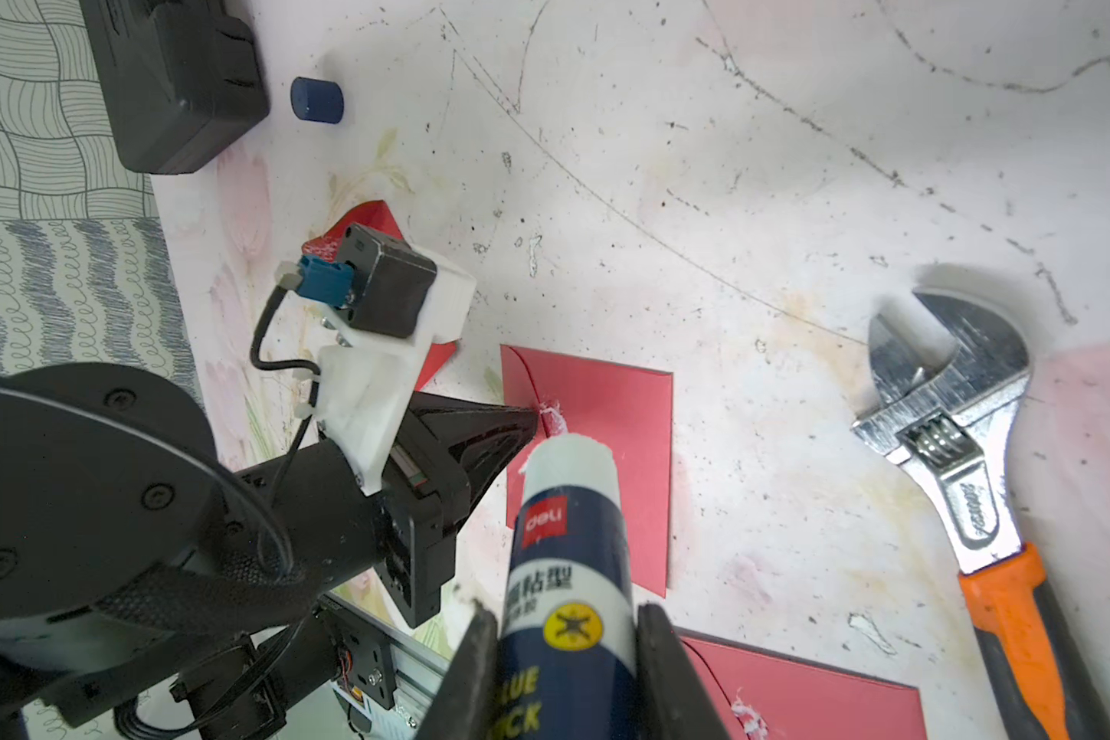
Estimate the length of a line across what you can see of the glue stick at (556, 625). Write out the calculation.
Actual size ≈ 2.2 cm
Opposite edges: (503, 621), (635, 631)
Size in pixels = √((635 − 503)² + (631 − 621)²) = 132 px
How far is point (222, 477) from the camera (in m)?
0.141
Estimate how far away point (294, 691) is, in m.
0.483
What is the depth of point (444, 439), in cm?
23.6
